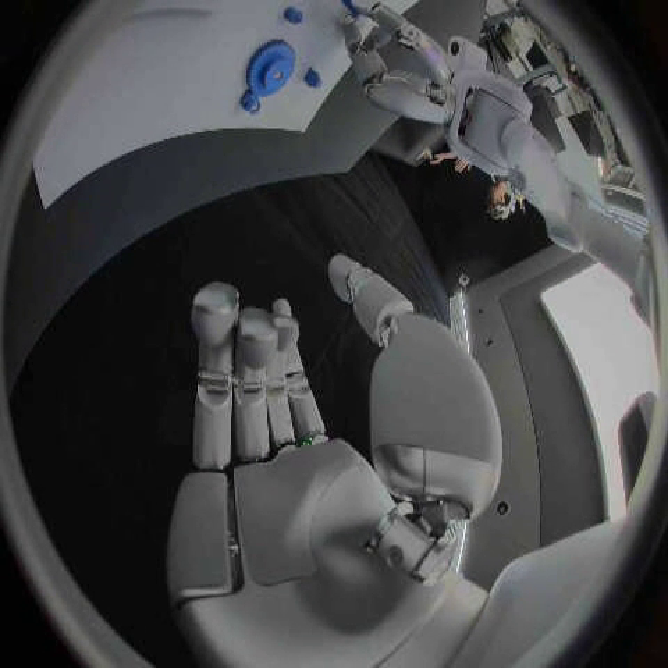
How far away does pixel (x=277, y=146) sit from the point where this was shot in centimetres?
approximately 27.9 centimeters
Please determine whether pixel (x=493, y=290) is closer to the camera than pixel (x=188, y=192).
no
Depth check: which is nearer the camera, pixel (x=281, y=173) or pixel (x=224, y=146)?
pixel (x=224, y=146)
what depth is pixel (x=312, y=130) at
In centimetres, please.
approximately 30.0 centimeters
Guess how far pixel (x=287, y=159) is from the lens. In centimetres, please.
approximately 34.1 centimeters
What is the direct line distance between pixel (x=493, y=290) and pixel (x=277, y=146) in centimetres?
approximately 363.7 centimeters
